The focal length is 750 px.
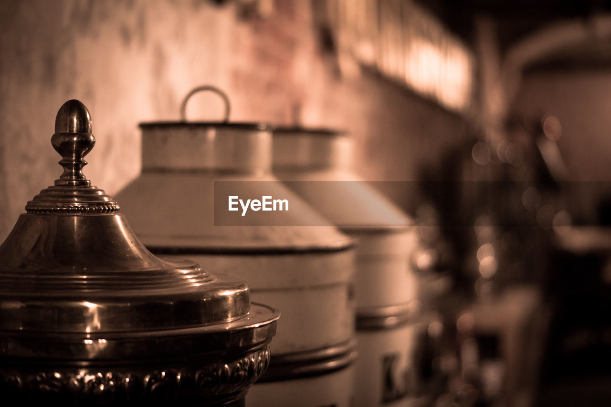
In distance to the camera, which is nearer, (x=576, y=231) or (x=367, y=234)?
(x=367, y=234)

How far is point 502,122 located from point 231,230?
844 cm

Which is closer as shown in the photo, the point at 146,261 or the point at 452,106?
the point at 146,261

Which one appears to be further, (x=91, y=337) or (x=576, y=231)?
(x=576, y=231)

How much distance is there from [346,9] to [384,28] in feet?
2.22

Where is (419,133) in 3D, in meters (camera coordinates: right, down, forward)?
(0.76, -0.46, 5.00)

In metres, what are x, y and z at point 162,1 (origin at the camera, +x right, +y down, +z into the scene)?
(-0.31, -0.43, 1.60)

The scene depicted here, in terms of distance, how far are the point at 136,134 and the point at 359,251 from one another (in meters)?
0.53

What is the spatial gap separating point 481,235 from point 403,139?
74 cm

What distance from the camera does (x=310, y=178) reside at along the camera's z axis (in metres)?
1.24

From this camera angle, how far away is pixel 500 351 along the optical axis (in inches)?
143

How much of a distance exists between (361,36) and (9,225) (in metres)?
2.46

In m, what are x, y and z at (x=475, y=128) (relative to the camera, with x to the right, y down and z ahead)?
(1.59, -0.70, 7.02)

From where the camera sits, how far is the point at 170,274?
0.59 m

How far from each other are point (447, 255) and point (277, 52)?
3.95ft

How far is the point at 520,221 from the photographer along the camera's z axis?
565cm

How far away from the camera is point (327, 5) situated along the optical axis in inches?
113

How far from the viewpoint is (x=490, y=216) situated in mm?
5680

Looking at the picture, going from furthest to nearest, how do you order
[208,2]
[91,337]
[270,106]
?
[270,106]
[208,2]
[91,337]

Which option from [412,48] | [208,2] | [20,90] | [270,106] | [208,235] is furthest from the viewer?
[412,48]

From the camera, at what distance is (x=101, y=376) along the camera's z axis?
52 centimetres

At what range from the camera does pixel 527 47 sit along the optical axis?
8.88 m

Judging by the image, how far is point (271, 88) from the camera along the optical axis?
7.84ft
